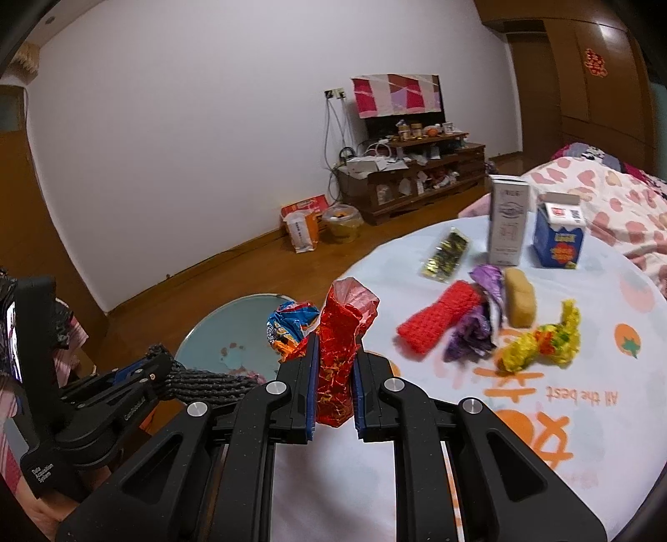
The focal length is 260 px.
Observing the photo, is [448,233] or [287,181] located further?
[287,181]

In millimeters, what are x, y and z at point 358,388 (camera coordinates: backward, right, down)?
(-78, 9, 37)

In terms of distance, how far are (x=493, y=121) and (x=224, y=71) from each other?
325.0 centimetres

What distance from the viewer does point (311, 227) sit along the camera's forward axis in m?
1.752

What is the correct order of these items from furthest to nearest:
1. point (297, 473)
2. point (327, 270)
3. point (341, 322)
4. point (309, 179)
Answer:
point (309, 179) > point (327, 270) > point (297, 473) > point (341, 322)

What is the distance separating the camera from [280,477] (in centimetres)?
17.7

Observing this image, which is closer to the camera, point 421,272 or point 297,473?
point 297,473

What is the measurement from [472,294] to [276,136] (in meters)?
1.907

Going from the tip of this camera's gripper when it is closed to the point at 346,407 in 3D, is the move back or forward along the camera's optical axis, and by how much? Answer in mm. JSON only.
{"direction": "back", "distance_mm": 27}

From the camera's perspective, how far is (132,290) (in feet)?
5.768

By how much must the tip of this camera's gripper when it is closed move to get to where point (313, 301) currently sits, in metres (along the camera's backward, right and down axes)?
(-1.238, -0.089, 0.109)

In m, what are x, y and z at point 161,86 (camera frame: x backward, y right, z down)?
(-1.178, -1.218, -1.352)

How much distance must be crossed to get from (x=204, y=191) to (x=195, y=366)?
1.710m

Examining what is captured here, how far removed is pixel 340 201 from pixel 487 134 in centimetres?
234.8

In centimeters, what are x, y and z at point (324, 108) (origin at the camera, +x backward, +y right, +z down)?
(-176.5, -4.5, -132.5)

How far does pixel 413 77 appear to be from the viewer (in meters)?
1.703

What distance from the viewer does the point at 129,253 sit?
1621mm

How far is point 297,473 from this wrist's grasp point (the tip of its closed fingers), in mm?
147

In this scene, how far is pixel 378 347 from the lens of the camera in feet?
0.887

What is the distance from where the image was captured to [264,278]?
165.6cm

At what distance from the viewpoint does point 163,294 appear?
1.800 m

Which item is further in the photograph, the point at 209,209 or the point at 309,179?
the point at 309,179

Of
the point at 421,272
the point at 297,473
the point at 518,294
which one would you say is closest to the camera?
the point at 297,473

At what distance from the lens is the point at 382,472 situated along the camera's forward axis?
157mm

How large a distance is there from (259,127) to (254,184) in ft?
1.478

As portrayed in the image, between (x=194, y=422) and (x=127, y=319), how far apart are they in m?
2.293

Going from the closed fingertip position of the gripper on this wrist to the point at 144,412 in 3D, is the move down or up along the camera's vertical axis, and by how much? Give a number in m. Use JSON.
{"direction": "down", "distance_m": 0.047}
